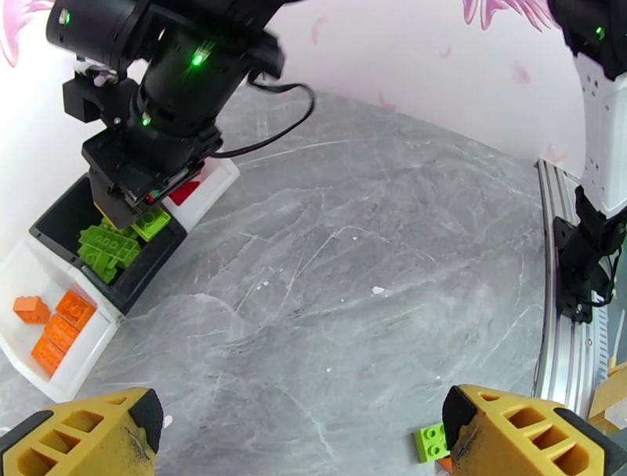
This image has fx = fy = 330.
[request] If a loop walks image rows from top to bottom, which of the green lego near column 430, row 441 or the metal rail near column 564, row 352 does it hit last?
A: the green lego B: the metal rail
[reply] A
[request] After exchanging the two side halves of this picture, would the right half contain the metal rail near column 564, row 352?
A: no B: yes
[reply] A
[request] Does dragging the green lego near column 430, row 441 rightward take it away from the middle of the image?
A: yes B: no
[reply] A
[request] After a 90-degree clockwise rotation of the image, is the metal rail near column 564, row 352 positioned above or below the green lego near column 430, row 441?
A: below B: above
[reply] A
